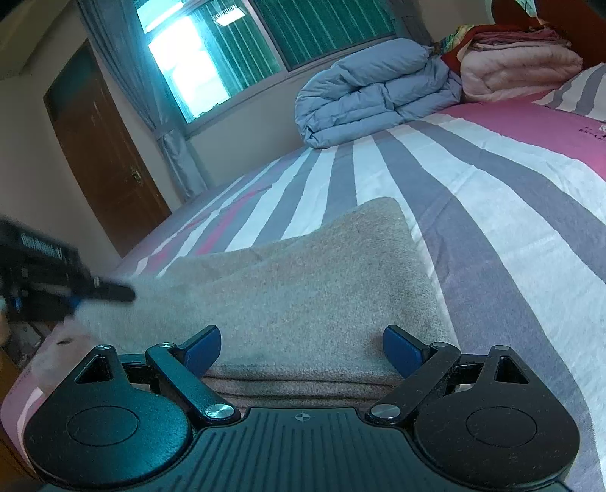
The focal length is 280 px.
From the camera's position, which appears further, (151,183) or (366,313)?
(151,183)

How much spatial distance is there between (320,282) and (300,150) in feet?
3.334

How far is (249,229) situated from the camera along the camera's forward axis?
0.444 m

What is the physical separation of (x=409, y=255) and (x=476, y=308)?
62mm

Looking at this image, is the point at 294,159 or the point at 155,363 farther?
the point at 294,159

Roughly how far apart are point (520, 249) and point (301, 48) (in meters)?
1.896

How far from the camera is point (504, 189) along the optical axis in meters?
0.210

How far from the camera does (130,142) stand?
5.627 feet

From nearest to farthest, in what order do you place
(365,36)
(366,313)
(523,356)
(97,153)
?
(523,356)
(366,313)
(365,36)
(97,153)

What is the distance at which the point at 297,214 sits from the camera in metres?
0.405

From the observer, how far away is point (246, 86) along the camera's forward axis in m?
1.583

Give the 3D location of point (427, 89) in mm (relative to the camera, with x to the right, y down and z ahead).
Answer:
(374, -521, 669)

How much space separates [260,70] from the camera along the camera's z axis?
59.64 inches

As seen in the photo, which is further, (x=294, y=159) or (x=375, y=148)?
(x=294, y=159)

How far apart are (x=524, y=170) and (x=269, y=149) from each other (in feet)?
5.254

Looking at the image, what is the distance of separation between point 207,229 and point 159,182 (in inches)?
64.77

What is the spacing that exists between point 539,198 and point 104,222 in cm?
283.5

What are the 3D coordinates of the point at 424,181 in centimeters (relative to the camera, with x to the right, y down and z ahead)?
(14.5, -9.7, 30.3)

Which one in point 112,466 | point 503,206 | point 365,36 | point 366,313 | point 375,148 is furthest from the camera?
point 365,36

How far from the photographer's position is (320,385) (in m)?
0.125

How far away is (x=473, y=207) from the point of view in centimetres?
21.3

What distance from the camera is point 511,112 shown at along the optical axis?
0.410m

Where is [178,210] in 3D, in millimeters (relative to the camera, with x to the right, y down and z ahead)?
(-627, -268, 1317)
